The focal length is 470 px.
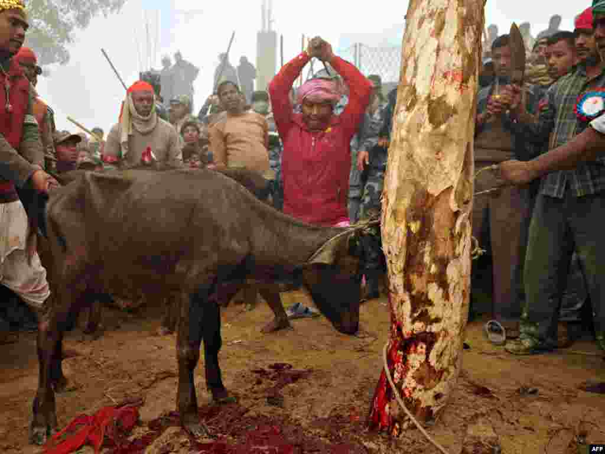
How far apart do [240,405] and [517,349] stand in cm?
287

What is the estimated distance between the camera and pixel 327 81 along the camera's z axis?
4.80 metres

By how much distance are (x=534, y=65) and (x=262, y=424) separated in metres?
8.04

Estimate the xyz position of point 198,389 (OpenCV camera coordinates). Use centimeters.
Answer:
(-88, 137, 392)

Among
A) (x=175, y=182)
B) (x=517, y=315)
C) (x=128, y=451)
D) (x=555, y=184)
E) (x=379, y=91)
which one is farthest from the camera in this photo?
(x=379, y=91)

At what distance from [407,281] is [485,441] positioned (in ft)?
3.71

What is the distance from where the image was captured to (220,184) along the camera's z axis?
338 centimetres

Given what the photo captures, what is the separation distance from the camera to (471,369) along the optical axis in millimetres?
4262

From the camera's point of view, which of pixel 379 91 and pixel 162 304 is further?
pixel 379 91

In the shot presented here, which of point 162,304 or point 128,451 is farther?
point 162,304

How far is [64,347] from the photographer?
502cm

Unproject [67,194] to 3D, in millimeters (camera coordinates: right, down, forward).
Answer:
(-1756, -245, 3479)

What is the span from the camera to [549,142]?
460cm

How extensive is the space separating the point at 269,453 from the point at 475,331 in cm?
354

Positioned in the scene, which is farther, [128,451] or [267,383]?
[267,383]

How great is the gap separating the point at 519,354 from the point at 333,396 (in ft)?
7.22

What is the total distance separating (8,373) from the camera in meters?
4.36

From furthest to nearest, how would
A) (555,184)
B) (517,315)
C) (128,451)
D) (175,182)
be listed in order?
(517,315) → (555,184) → (175,182) → (128,451)

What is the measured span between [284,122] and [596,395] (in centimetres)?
376

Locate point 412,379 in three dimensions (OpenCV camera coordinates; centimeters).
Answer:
(68, 94, 288)

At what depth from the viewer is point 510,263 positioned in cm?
518

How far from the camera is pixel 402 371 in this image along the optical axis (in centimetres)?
291

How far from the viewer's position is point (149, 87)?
6809mm
